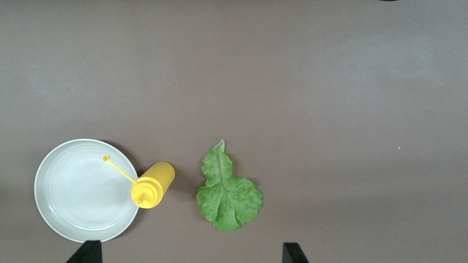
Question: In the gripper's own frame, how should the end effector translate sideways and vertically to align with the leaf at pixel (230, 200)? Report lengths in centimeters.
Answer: 4.3 centimeters to the right and 10.5 centimeters down.

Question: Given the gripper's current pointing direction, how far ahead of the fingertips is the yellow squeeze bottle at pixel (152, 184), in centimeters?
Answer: 27.6 centimeters.

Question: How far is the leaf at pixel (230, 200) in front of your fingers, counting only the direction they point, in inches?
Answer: 15.9 inches.

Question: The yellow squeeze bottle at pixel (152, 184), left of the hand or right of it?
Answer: Left.

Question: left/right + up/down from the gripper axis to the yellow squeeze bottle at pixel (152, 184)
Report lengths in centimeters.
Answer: 7.7 centimeters to the left and 4.0 centimeters down.

